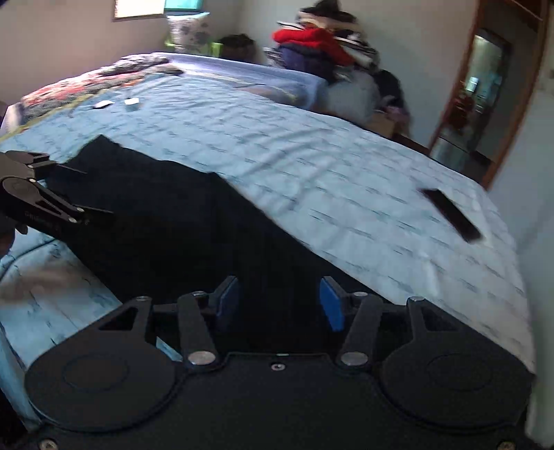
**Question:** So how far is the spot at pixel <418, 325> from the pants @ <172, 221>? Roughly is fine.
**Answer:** 30 cm.

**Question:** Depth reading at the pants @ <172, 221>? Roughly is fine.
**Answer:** 31 cm.

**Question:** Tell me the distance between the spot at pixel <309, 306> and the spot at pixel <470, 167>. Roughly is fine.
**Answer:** 358 cm.

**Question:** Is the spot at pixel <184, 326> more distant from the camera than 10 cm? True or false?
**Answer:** False.

